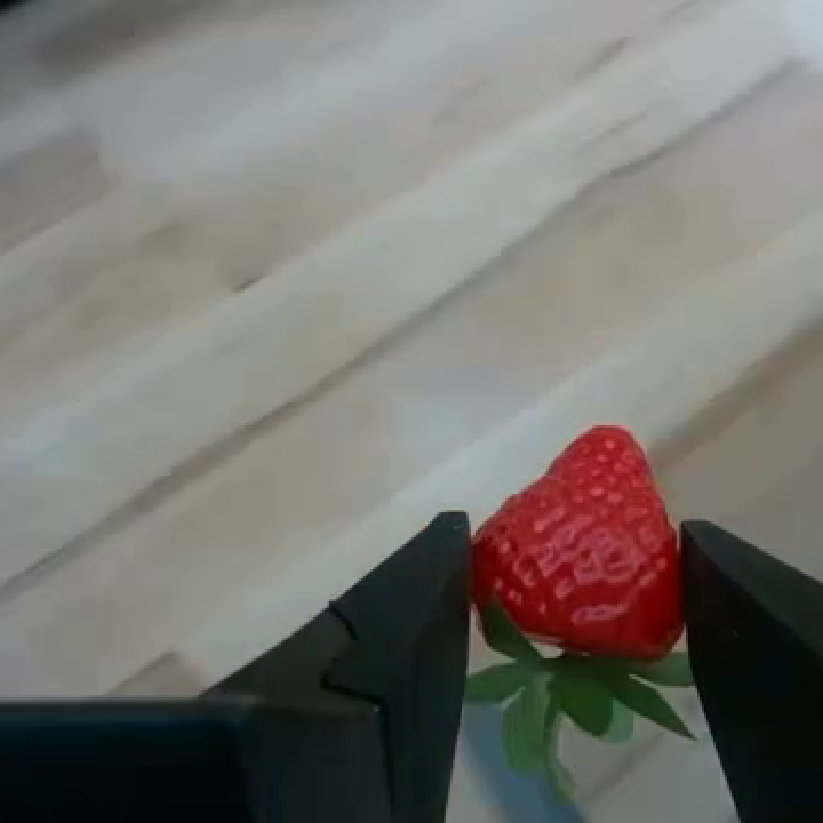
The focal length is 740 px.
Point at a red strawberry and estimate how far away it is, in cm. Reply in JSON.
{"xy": [579, 540], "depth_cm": 10.4}
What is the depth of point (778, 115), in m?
0.300
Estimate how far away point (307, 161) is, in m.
0.245
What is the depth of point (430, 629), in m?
0.073
